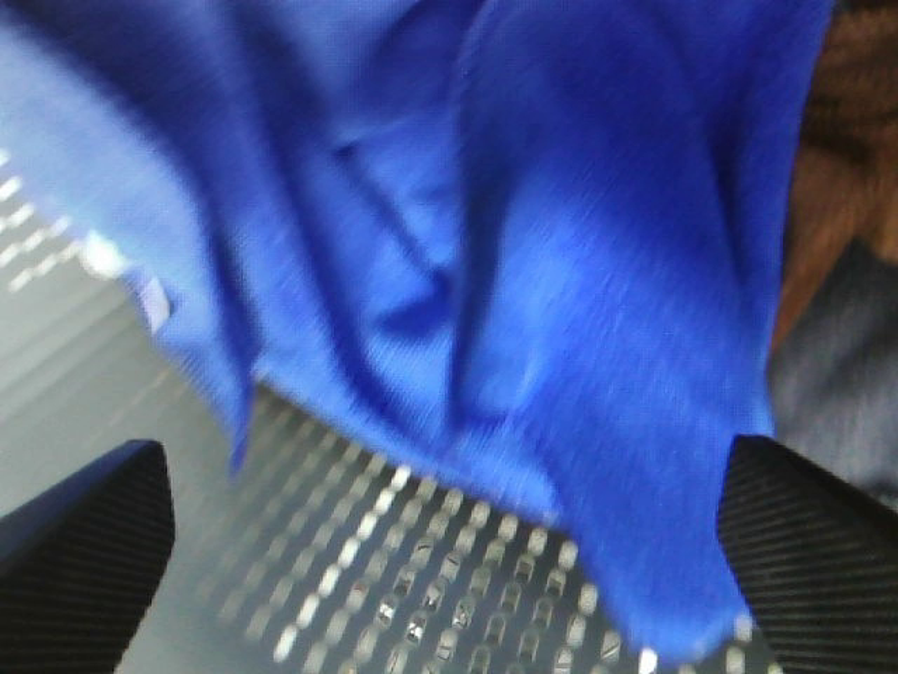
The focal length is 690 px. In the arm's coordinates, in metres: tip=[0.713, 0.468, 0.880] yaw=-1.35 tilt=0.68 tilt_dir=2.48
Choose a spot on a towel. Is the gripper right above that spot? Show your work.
Towel: pixel (561, 281)
Spot straight below the gripper: (585, 289)
Error right in the image ~ -0.006 m
Error up in the image ~ -0.001 m
Image right, in the arm's axes = (cos(yaw), sin(yaw)) = (cos(-1.35), sin(-1.35)) = (0.219, -0.976)
Image up, in the arm's axes = (-sin(yaw), cos(yaw)) = (0.976, 0.219)
Move = error right * image right + error up * image up = -0.006 * (0.219, -0.976) + (-0.001) * (0.976, 0.219) = (-0.002, 0.006) m
Target = tip + move = (0.713, 0.468) + (-0.002, 0.006) = (0.711, 0.474) m
Length of the move = sqrt((-0.002)**2 + 0.006**2) = 0.006 m
Lined up (within 0.02 m)? 0.006 < 0.02, so yes
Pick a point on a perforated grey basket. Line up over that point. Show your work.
Perforated grey basket: pixel (423, 589)
Spot straight below the gripper: (585, 289)
Error right in the image ~ -0.019 m
Error up in the image ~ -0.109 m
Image right, in the arm's axes = (cos(yaw), sin(yaw)) = (cos(-1.35), sin(-1.35)) = (0.219, -0.976)
Image up, in the arm's axes = (-sin(yaw), cos(yaw)) = (0.976, 0.219)
Move = error right * image right + error up * image up = -0.019 * (0.219, -0.976) + (-0.109) * (0.976, 0.219) = (-0.111, -0.005) m
Target = tip + move = (0.713, 0.468) + (-0.111, -0.005) = (0.602, 0.463) m
Length of the move = sqrt((-0.111)**2 + (-0.005)**2) = 0.111 m
Lined up before moving (within 0.02 m)? 0.111 >= 0.02, so no
